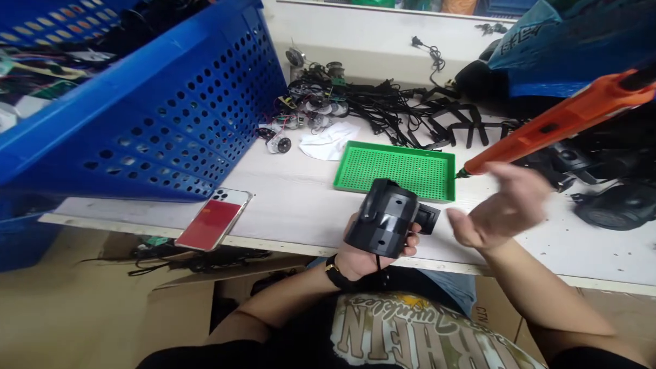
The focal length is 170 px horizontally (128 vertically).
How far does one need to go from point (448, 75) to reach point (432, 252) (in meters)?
0.670

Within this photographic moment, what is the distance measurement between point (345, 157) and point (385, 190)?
209mm

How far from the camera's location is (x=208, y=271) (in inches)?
34.54

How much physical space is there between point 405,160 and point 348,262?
295mm

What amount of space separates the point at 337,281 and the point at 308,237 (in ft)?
0.375

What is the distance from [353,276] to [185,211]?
0.362m

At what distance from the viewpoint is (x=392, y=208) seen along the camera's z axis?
196 millimetres

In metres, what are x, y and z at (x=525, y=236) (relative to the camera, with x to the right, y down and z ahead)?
(0.394, 0.140, 0.275)

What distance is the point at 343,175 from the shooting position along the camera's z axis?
0.382 m

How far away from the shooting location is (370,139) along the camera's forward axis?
41.5 cm

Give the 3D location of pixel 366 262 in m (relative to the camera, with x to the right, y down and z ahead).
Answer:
(0.055, 0.148, 0.244)

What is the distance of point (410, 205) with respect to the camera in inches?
8.00

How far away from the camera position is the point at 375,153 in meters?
0.393

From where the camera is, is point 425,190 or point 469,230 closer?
point 469,230

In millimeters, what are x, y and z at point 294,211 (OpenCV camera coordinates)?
(-66, 73, 383)

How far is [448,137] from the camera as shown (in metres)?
0.382

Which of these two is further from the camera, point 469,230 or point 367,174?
point 367,174

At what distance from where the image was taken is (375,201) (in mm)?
203

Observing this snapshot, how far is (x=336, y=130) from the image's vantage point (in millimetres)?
408

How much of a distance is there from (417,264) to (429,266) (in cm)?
2.4
